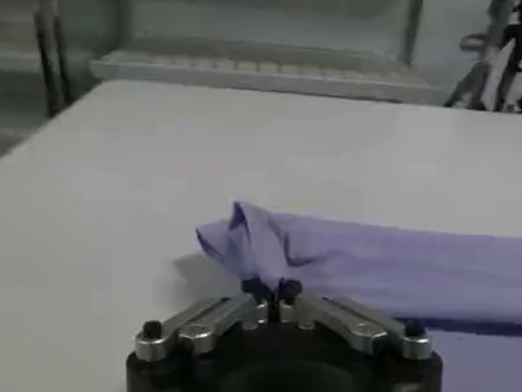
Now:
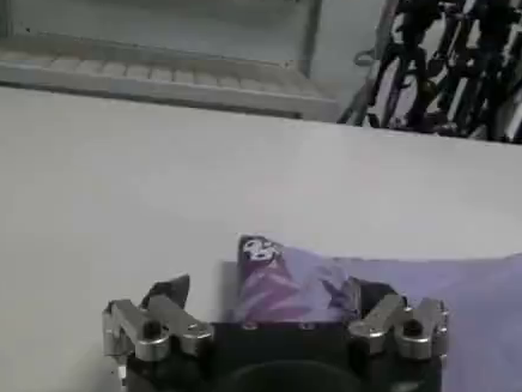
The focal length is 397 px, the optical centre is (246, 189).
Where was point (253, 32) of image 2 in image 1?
[353, 23]
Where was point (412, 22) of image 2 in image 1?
out of view
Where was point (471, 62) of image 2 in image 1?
out of view
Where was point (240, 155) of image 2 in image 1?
[374, 137]
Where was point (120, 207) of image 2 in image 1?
[289, 178]
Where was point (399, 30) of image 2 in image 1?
[515, 10]
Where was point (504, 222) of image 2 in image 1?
out of view
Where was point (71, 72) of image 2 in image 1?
[191, 69]
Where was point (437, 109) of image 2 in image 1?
out of view
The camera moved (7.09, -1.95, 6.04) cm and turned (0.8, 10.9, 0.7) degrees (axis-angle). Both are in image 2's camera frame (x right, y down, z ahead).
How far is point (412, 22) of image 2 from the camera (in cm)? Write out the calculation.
In image 1: out of view, so can't triangulate
Depth ≈ 111.0 cm
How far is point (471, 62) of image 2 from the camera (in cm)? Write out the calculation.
In image 1: out of view, so can't triangulate
Depth ≈ 120.6 cm
